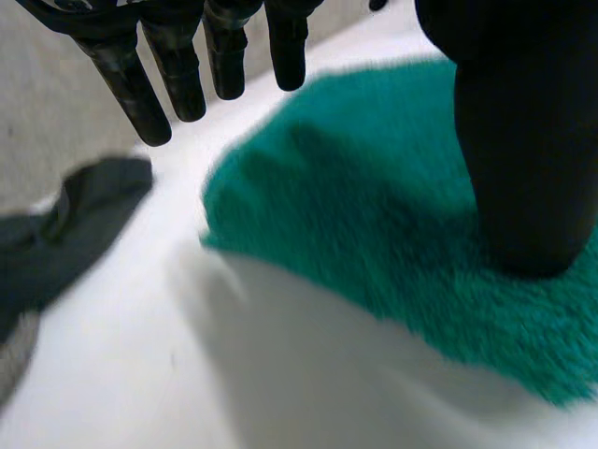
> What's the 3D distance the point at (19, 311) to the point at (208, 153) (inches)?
8.9 inches
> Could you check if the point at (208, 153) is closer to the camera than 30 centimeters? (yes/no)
No
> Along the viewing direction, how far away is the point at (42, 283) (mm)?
260 millimeters
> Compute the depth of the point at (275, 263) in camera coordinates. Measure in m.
0.207 meters
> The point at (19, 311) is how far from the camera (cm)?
24.5 centimeters
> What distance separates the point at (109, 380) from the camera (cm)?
18.0 centimeters
